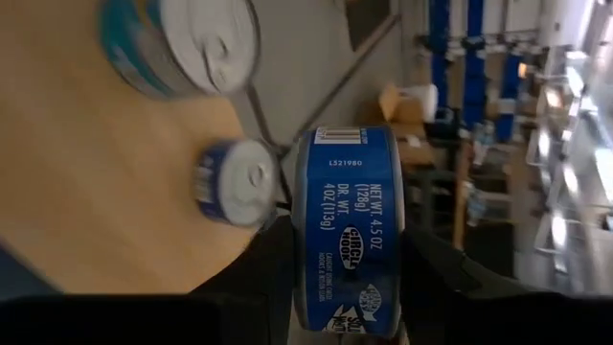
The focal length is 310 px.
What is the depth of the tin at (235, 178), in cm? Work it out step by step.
Physical span ~ 7.3 cm
Edge pixels: (230, 223), (240, 140)
Span in the image = sqrt((240 - 230)**2 + (223 - 140)**2) = 84 px
Distance from the camera = focal length * physical span / span in the image = 310 * 7.3 / 84 = 26.9 cm
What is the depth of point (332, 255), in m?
0.092
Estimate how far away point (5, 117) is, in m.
0.159
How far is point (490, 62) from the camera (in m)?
4.406
